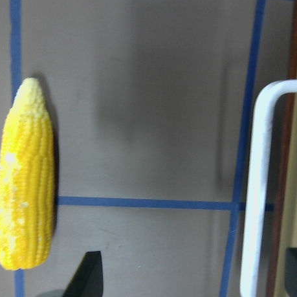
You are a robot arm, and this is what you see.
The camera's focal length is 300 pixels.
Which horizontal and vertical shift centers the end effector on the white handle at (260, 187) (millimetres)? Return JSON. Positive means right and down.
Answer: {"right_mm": 47, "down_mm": -29}
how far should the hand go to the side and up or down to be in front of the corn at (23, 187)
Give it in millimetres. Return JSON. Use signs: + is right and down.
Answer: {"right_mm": -145, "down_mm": -9}
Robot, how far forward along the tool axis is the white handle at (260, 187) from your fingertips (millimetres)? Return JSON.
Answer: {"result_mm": 37}
